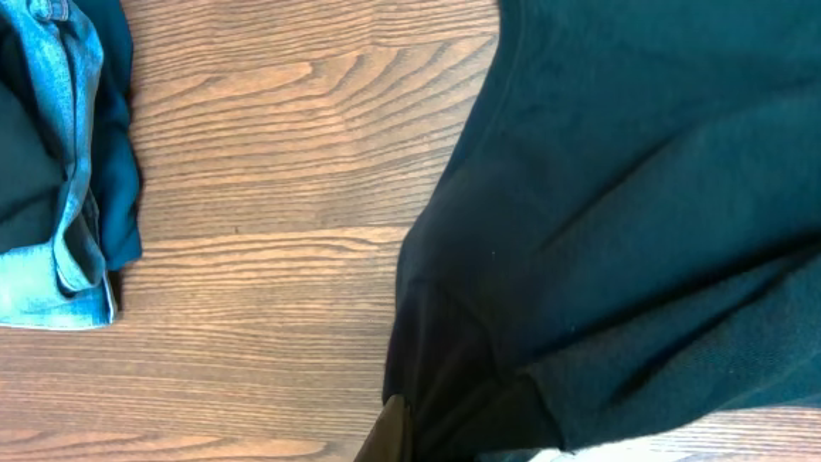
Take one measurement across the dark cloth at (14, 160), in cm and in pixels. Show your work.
Physical size ≈ 13.2 cm
Edges: (14, 33), (14, 247)
Apparent size = 247 − 33 = 214 px
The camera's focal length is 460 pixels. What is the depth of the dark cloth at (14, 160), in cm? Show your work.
Distance from the camera = focal length × physical size ÷ apparent size = 460 × 13.2 ÷ 214 = 28.4 cm
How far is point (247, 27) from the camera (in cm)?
34.0
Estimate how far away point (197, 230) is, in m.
0.360
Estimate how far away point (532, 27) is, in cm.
29.5
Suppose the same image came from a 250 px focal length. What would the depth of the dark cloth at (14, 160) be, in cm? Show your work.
Distance from the camera = focal length × physical size ÷ apparent size = 250 × 13.2 ÷ 214 = 15.4 cm
